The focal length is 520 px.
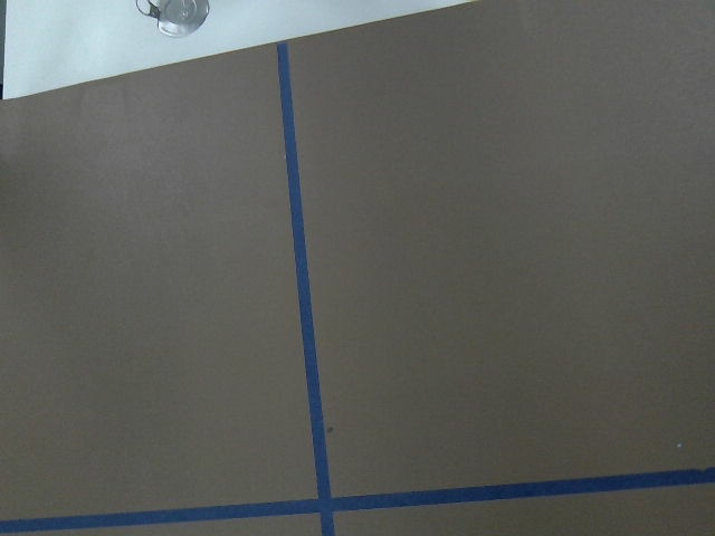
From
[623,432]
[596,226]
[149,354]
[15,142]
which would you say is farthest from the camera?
[15,142]

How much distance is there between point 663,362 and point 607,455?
75 mm

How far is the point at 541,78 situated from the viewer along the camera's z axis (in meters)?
0.405

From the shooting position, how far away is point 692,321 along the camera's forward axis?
1.186ft

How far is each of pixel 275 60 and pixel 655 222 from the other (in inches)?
12.93

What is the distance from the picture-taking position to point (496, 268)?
389 mm

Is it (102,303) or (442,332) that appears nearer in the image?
(442,332)

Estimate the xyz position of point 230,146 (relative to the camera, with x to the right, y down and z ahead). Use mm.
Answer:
(-108, -105, 440)

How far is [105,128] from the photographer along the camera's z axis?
0.464 m

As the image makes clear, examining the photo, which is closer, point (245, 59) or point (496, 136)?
point (496, 136)

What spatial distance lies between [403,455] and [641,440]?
0.164 meters

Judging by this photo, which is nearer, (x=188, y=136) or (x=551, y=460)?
(x=551, y=460)

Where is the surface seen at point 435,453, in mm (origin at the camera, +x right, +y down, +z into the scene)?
(56, 134, 377)

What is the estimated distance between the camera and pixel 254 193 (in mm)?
430

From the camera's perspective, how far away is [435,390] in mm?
383

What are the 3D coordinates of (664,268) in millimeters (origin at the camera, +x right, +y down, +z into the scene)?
(219, -1, 370)

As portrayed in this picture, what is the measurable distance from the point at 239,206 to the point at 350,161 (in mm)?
99

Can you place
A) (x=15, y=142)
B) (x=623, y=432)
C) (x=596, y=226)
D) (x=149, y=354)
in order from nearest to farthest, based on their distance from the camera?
1. (x=623, y=432)
2. (x=596, y=226)
3. (x=149, y=354)
4. (x=15, y=142)

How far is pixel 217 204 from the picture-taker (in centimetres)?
43.4

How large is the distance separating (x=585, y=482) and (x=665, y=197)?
0.212 meters

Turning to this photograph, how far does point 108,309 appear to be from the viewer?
436mm

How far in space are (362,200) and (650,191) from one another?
0.700ft

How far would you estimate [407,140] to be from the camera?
41.5cm
